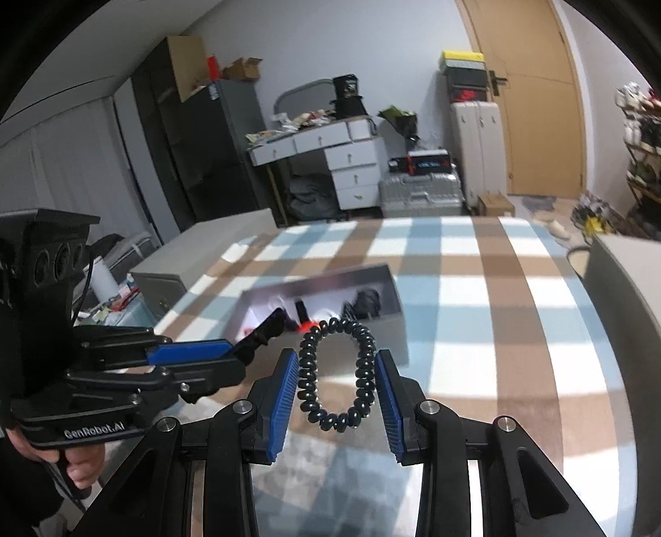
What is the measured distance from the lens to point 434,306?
0.974 ft

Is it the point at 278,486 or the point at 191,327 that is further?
the point at 191,327

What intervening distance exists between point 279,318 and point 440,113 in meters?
2.088

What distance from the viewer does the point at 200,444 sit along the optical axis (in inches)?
2.31

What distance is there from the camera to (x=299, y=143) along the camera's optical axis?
65.89 inches

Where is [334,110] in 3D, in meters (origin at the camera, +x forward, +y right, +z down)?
(1.721, 0.021, -1.198)

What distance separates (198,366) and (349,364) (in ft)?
0.485

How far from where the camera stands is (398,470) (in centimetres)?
14.7

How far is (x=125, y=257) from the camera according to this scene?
4.458 feet

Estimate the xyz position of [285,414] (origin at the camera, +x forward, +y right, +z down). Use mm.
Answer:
(84, -17, 53)

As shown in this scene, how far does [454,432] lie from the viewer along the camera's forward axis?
0.059 m

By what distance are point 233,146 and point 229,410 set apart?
2.153 metres

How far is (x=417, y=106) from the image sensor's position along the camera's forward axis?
5.424 feet

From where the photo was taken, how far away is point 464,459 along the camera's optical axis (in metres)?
0.048

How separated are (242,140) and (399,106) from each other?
126.5cm

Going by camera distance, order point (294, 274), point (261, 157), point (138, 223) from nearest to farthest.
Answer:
1. point (294, 274)
2. point (261, 157)
3. point (138, 223)

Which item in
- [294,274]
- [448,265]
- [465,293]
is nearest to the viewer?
[465,293]

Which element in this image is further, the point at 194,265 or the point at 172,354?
the point at 194,265

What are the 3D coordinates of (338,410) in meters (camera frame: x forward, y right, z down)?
(0.210, 0.006, 0.127)

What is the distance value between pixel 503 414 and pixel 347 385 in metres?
0.149

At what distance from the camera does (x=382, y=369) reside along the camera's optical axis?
0.101 meters

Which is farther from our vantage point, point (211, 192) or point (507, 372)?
point (211, 192)

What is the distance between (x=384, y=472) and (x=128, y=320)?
38.26 inches
